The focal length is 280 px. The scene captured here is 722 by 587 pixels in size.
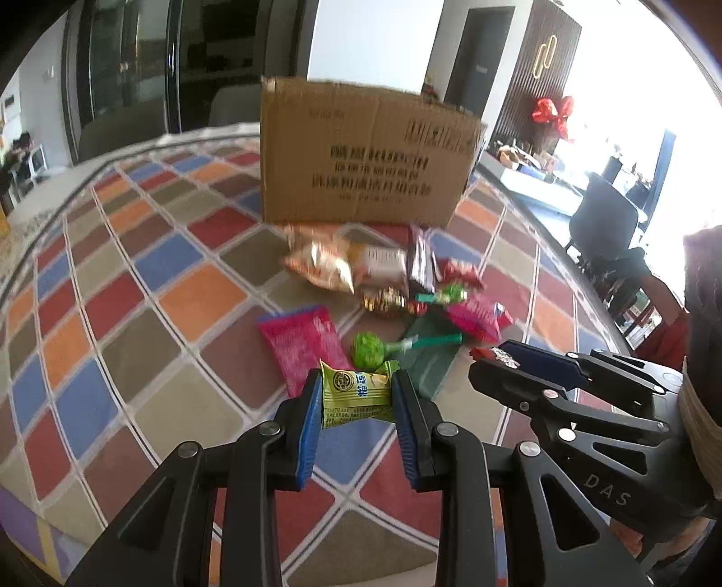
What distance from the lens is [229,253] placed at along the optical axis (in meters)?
0.25

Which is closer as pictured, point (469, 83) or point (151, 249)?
point (151, 249)

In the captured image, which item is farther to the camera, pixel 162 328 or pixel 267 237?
pixel 267 237

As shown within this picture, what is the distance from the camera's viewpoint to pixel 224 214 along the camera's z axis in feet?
0.97

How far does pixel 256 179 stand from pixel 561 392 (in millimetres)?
424

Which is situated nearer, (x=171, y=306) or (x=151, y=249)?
(x=171, y=306)

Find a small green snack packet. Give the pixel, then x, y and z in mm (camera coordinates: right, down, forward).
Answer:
[357, 395], at (0, 37, 113)

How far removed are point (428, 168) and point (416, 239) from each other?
3.18 inches

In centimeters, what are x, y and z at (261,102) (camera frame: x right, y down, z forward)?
(-8.3, -17.7, 18.2)

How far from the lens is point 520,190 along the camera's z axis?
205.2cm

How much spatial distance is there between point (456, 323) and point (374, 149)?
0.589 feet

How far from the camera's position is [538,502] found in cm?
4.2

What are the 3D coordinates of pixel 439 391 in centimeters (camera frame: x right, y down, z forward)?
(6.1, 6.3, 19.6)

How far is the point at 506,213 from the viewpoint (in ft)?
1.39

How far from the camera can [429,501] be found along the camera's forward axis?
14.1 centimetres

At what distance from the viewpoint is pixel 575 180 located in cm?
221.2

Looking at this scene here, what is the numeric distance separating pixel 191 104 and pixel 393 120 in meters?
3.48

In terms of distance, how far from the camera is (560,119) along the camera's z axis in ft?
5.21
